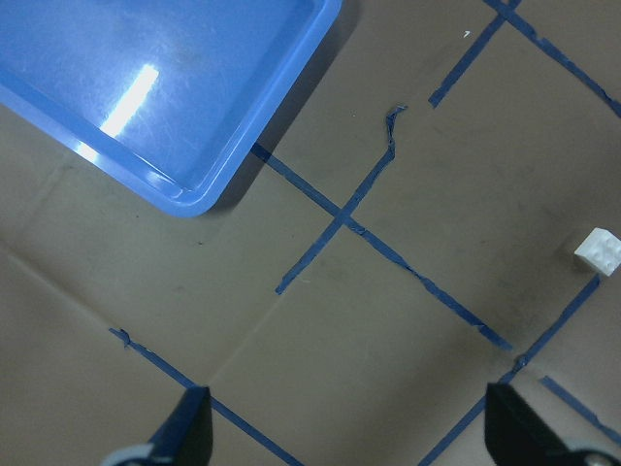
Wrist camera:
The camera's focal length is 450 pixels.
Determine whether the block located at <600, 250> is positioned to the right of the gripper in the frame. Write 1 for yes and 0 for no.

1

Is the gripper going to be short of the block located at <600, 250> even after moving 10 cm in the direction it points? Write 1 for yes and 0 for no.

1

